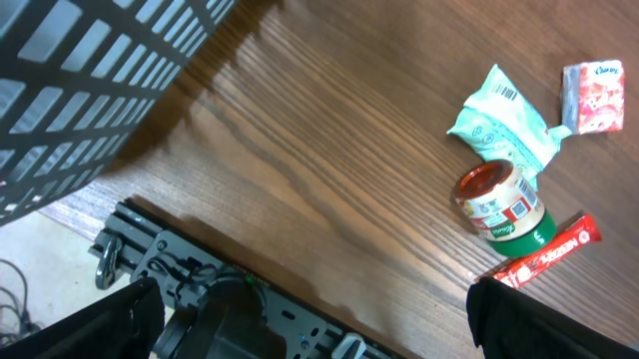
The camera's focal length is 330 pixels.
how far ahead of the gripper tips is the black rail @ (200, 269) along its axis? 17.9 centimetres
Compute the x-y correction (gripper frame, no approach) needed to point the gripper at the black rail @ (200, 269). 12.0 centimetres left, then 15.0 centimetres down
